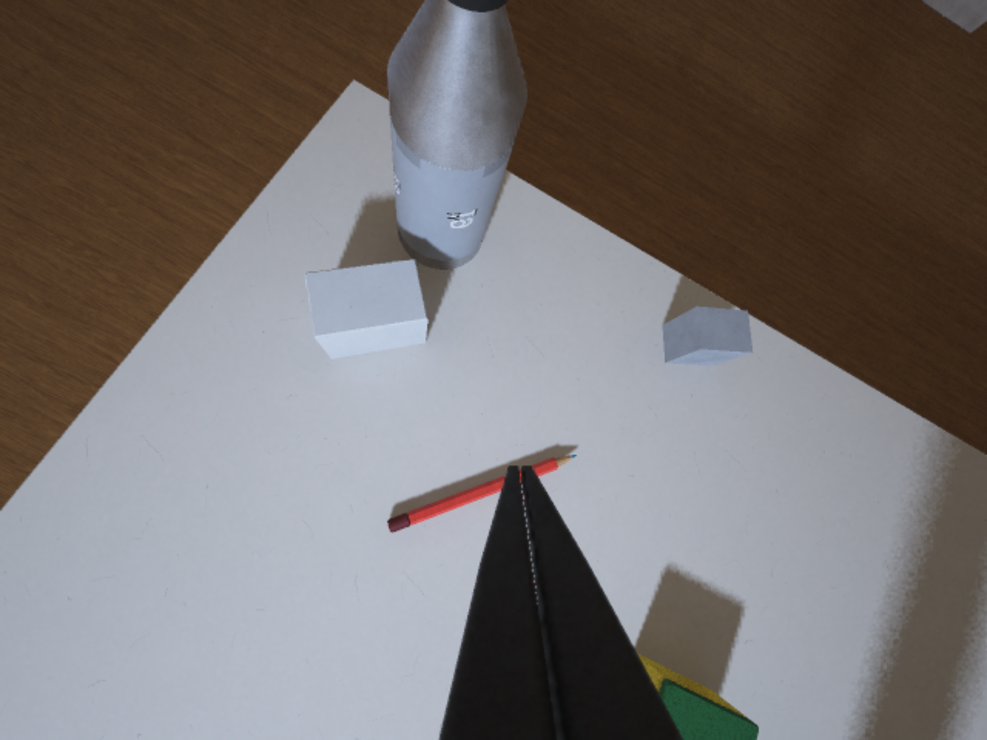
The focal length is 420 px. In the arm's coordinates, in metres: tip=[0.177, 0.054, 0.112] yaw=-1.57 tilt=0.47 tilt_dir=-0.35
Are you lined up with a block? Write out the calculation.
Block: at (707, 336)
Where the gripper would land: (464, 466)
Offset right in the image ~ 0.160 m
Offset up in the image ~ 0.089 m
Image right, in the arm's axes = (cos(yaw), sin(yaw)) = (cos(-1.57), sin(-1.57)) = (0.001, -1.000)
Image up, in the arm's axes = (-sin(yaw), cos(yaw)) = (1.000, 0.001)
Move = offset right * image right + offset up * image up = 0.160 * (0.001, -1.000) + 0.089 * (1.000, 0.001) = (0.089, -0.160) m
New position = tip + move = (0.177, 0.054) + (0.089, -0.160) = (0.266, -0.106) m
Distance to move = sqrt(0.089**2 + (-0.160)**2) = 0.183 m
Lined up (within 0.02 m)? 0.183 >= 0.02, so no
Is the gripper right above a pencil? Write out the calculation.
Pencil: at (468, 497)
Where the gripper would land: (464, 466)
Offset right in the image ~ 0.001 m
Offset up in the image ~ -0.019 m
Image right, in the arm's axes = (cos(yaw), sin(yaw)) = (cos(-1.57), sin(-1.57)) = (0.001, -1.000)
Image up, in the arm's axes = (-sin(yaw), cos(yaw)) = (1.000, 0.001)
Move = offset right * image right + offset up * image up = 0.001 * (0.001, -1.000) + (-0.019) * (1.000, 0.001) = (-0.019, -0.001) m
New position = tip + move = (0.177, 0.054) + (-0.019, -0.001) = (0.158, 0.053) m
Distance to move = sqrt((-0.019)**2 + (-0.001)**2) = 0.019 m
Lined up (within 0.02 m)? 0.019 < 0.02, so yes
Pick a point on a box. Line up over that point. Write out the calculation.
Box: at (367, 307)
Where the gripper would land: (464, 466)
Offset right in the image ~ -0.064 m
Offset up in the image ~ 0.089 m
Image right, in the arm's axes = (cos(yaw), sin(yaw)) = (cos(-1.57), sin(-1.57)) = (0.001, -1.000)
Image up, in the arm's axes = (-sin(yaw), cos(yaw)) = (1.000, 0.001)
Move = offset right * image right + offset up * image up = -0.064 * (0.001, -1.000) + 0.089 * (1.000, 0.001) = (0.089, 0.064) m
New position = tip + move = (0.177, 0.054) + (0.089, 0.064) = (0.266, 0.118) m
Distance to move = sqrt(0.089**2 + 0.064**2) = 0.110 m
Already lined up (within 0.02 m)? 0.110 >= 0.02, so no
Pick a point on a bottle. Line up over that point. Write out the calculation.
Bottle: at (452, 125)
Where the gripper would land: (464, 466)
Offset right in the image ~ -0.025 m
Offset up in the image ~ 0.144 m
Image right, in the arm's axes = (cos(yaw), sin(yaw)) = (cos(-1.57), sin(-1.57)) = (0.001, -1.000)
Image up, in the arm's axes = (-sin(yaw), cos(yaw)) = (1.000, 0.001)
Move = offset right * image right + offset up * image up = -0.025 * (0.001, -1.000) + 0.144 * (1.000, 0.001) = (0.144, 0.025) m
New position = tip + move = (0.177, 0.054) + (0.144, 0.025) = (0.321, 0.079) m
Distance to move = sqrt(0.144**2 + 0.025**2) = 0.146 m
Already lined up (within 0.02 m)? 0.146 >= 0.02, so no
